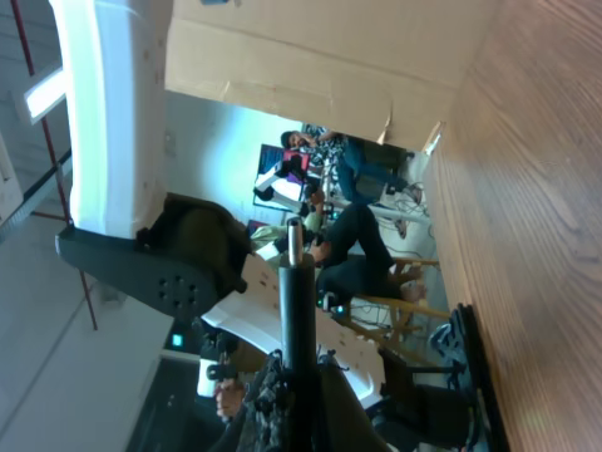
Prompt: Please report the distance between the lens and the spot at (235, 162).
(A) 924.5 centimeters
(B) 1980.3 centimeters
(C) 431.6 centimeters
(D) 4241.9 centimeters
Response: (C) 431.6 centimeters

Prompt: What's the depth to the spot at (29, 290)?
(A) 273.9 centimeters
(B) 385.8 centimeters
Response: (B) 385.8 centimeters

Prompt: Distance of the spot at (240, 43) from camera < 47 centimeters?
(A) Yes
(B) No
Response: (B) No

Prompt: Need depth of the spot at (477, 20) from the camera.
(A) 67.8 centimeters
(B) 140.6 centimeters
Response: (A) 67.8 centimeters

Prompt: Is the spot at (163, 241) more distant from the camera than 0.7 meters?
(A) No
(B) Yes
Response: (A) No

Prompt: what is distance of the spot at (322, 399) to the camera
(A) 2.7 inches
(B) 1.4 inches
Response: (A) 2.7 inches

